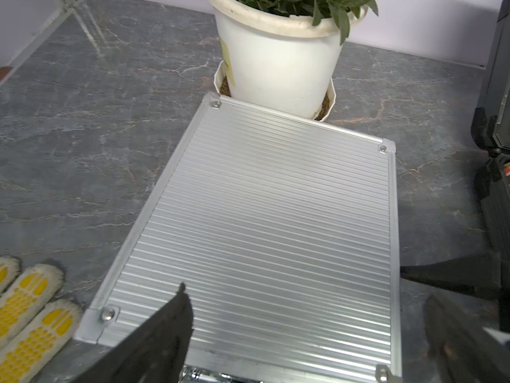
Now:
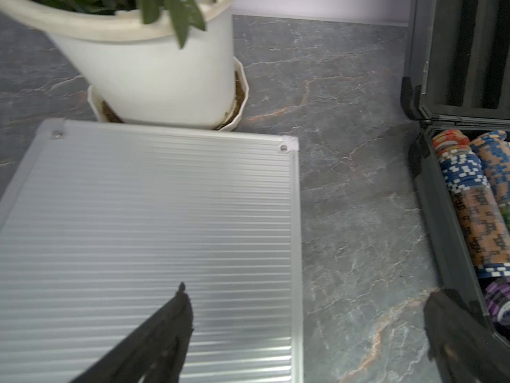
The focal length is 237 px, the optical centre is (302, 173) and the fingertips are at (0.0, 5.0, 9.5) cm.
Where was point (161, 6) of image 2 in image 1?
[324, 15]
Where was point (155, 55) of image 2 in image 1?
[296, 51]
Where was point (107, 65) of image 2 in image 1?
[260, 54]
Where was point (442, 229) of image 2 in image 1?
out of view
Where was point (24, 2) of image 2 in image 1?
[234, 1]
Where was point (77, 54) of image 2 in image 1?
[239, 42]
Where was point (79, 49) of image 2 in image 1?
[245, 39]
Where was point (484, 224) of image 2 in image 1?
out of view
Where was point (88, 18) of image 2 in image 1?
[273, 17]
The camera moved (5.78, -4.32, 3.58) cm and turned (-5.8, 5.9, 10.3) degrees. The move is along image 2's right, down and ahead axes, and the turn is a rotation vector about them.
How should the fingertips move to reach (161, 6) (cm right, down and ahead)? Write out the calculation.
Same point in image 1: (324, 15)
Lens distortion: small
With the camera's turn undone = (324, 15) rotated by (5.8, -5.9, -10.3) degrees = (267, -22)
Shift in x = 267 - 161 = 106 px
Pixels from centre = 267 - 302 = -35 px
Depth = (focal length * move right - pixels from centre * move ahead) / shift = (237 * 5.78 - (-35) * 3.58) / 106 = (1369.86 - (-125.3)) / 106 = 1495.16 / 106 = 14.1 cm
Right of the camera ≈ -8.4 cm
Down from the camera ≈ -9.3 cm
From the fingertips = (right, down, depth) - fingertips = (-8.4, -9.3, 14.1) - (0.0, 5.0, 9.5) = (-8.4, -14.3, 4.6) cm
Between the fingers? no
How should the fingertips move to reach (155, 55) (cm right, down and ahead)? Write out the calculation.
Same point in image 1: (296, 51)
Lens distortion: small
With the camera's turn undone = (296, 51) rotated by (5.8, -5.9, -10.3) degrees = (245, 23)
Shift in x = 245 - 155 = 90 px
Pixels from centre = 245 - 302 = -57 px
Depth = (focal length * move right - pixels from centre * move ahead) / shift = (237 * 5.78 - (-57) * 3.58) / 90 = (1369.86 - (-204.06)) / 90 = 1573.92 / 90 = 17.5 cm
Right of the camera ≈ -11.0 cm
Down from the camera ≈ -8.1 cm
From the fingertips = (right, down, depth) - fingertips = (-11.0, -8.1, 17.5) - (0.0, 5.0, 9.5) = (-11.0, -13.1, 8.0) cm
Between the fingers? no
